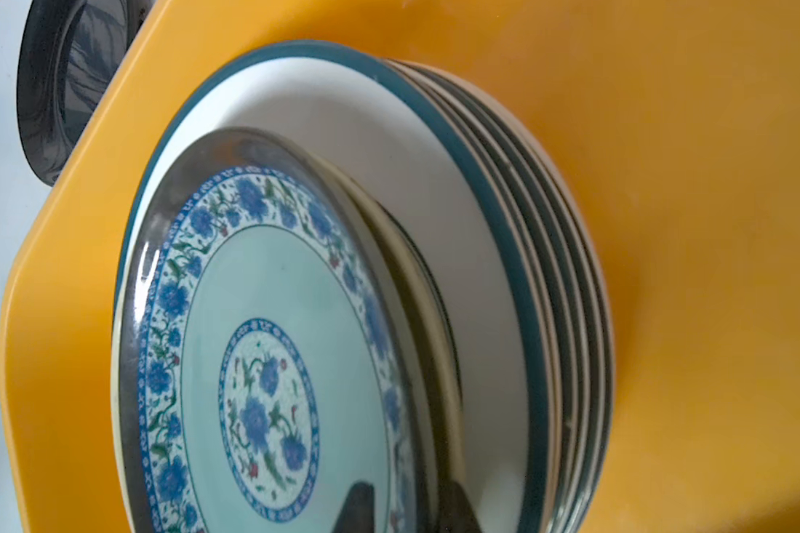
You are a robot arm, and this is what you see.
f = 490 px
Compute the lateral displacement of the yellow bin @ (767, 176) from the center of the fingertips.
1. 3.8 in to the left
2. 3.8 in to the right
2. 3.8 in to the right
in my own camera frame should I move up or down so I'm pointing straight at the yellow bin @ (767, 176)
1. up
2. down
1. up
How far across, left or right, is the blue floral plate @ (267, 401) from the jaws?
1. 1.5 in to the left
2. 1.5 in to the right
1. 1.5 in to the left
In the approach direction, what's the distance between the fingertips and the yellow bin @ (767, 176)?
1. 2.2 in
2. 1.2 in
1. 2.2 in
